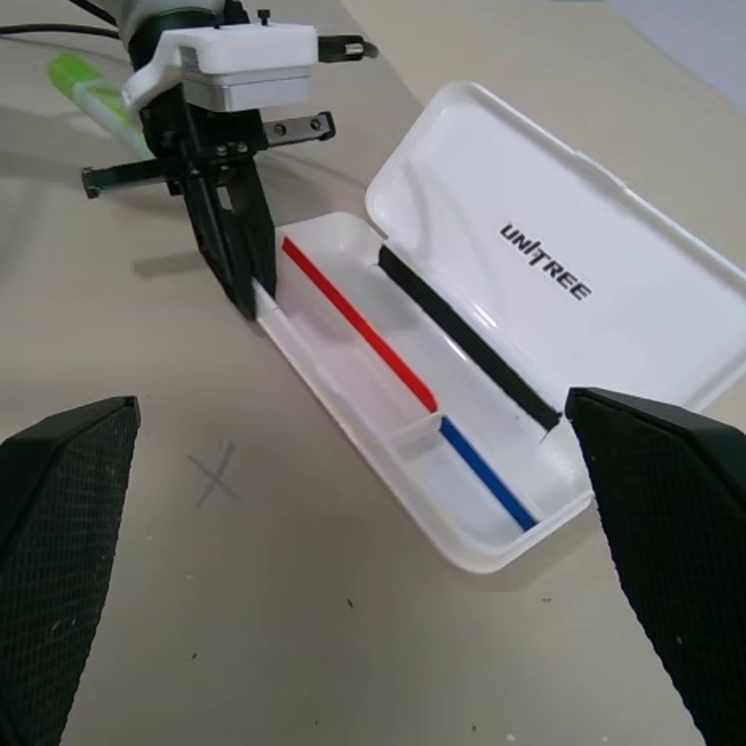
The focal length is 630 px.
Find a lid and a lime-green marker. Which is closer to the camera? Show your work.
Lid: at (586, 288), depth ≈ 28.5 cm
Lime-green marker: at (80, 82), depth ≈ 38.3 cm
Comparison: 28.5 < 38.3
Answer: lid
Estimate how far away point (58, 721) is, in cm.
7.0
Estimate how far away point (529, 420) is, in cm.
29.9
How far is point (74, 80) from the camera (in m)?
0.383
